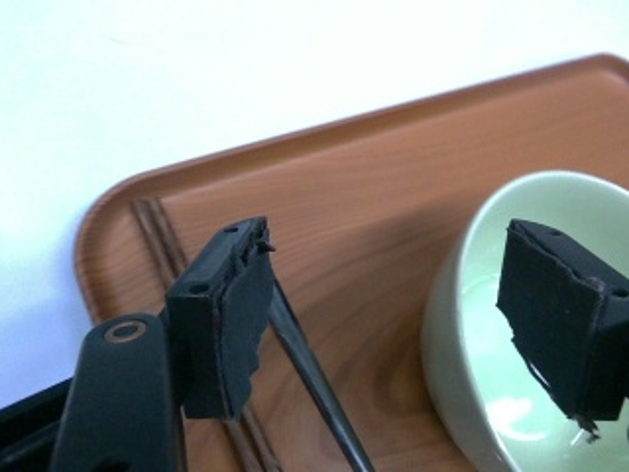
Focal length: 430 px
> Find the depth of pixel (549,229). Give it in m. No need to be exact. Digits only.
0.09
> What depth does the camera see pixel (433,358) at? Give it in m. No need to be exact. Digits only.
0.14
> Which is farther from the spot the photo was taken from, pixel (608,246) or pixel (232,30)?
pixel (232,30)
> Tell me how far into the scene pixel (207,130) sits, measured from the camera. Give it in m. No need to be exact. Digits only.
0.20
